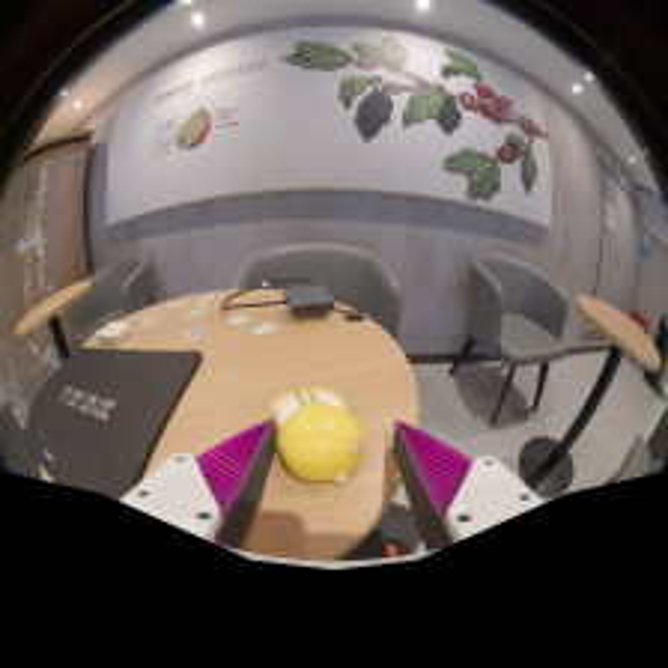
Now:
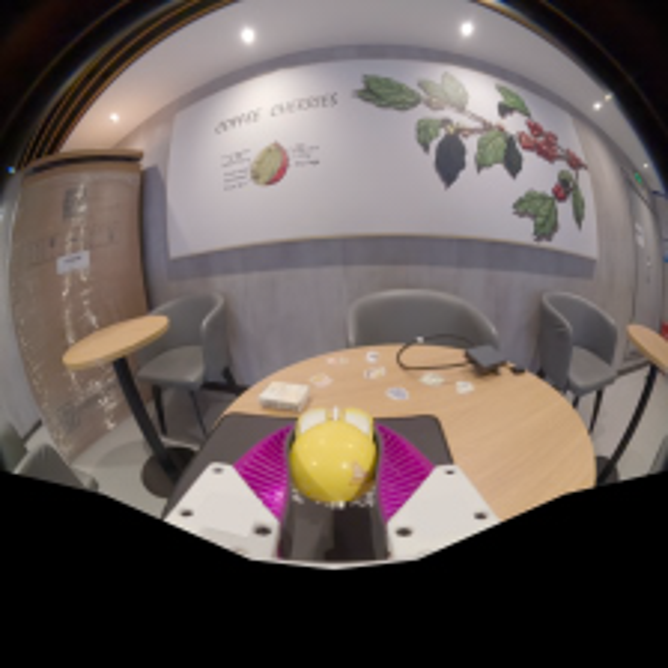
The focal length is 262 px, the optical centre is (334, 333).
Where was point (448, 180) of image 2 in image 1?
[368, 135]
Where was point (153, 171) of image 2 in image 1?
[100, 146]
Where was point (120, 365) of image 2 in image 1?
[54, 327]
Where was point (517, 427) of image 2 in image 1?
[289, 378]
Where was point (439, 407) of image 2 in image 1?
[218, 345]
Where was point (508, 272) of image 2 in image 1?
[434, 230]
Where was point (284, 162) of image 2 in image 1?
[207, 126]
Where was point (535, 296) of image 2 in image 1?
[466, 257]
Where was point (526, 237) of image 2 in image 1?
[458, 194]
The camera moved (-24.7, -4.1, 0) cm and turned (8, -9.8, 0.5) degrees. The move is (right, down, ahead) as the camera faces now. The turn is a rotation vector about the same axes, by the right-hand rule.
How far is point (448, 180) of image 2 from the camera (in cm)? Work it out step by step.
Same point in image 1: (368, 135)
Lens distortion: too large to triangulate
Estimated depth ≈ 107.6 cm
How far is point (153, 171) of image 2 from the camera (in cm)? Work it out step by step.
Same point in image 1: (100, 146)
Lens distortion: too large to triangulate
Estimated depth ≈ 124.4 cm
